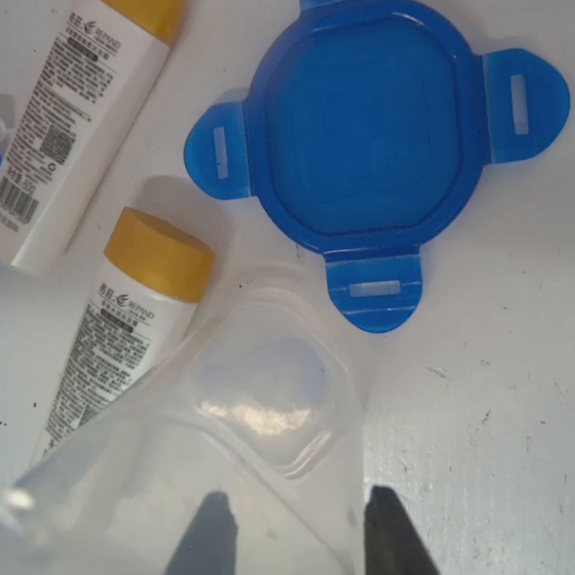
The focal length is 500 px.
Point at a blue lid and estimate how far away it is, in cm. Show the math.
Location: (371, 121)
Opposite edges: (270, 47), (464, 205)
Span in pixels = sqrt((464 - 270)**2 + (205 - 47)**2) = 250 px
Physical span ~ 8.3 cm
Depth = focal length * physical span / span in pixels = 500 * 8.3 / 250 = 16.6 cm
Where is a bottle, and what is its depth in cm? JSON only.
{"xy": [108, 53], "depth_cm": 18.1}
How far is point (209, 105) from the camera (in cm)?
19.5
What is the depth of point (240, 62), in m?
0.191
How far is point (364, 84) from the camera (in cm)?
17.0
